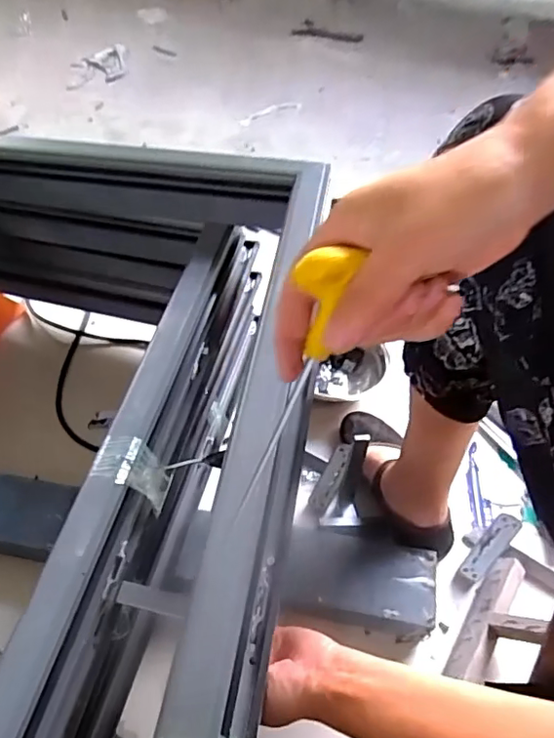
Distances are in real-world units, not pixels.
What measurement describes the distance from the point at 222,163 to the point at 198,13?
1627 mm

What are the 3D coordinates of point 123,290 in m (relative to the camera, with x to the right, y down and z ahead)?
(-0.266, -0.123, 0.934)

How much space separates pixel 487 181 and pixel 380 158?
4.247 ft

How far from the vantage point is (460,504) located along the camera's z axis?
33.29 inches

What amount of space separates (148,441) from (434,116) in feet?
4.588

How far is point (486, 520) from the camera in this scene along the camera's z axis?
822mm

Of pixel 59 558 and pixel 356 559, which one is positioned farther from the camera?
pixel 356 559

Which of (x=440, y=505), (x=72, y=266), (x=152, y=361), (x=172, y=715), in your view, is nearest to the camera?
(x=172, y=715)

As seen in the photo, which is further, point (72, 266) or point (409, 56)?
point (409, 56)

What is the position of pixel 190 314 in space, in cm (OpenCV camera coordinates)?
(-10.9, -5.8, 67.5)

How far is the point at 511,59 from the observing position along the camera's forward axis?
1809mm

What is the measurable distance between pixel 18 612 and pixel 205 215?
1.933 feet

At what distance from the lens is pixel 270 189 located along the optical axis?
0.742m

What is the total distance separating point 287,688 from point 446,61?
1.861m

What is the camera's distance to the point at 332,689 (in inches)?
14.34

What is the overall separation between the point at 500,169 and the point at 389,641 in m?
0.597

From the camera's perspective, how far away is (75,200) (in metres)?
0.795

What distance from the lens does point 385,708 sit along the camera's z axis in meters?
0.341

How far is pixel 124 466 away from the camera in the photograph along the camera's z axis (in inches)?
20.08

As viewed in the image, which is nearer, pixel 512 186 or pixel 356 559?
pixel 512 186

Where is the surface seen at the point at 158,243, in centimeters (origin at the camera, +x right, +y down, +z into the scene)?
(-17.9, -17.2, 82.4)

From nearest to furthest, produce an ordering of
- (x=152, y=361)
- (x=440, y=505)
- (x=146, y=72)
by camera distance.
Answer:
(x=152, y=361), (x=440, y=505), (x=146, y=72)

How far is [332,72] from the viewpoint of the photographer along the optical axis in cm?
179.1
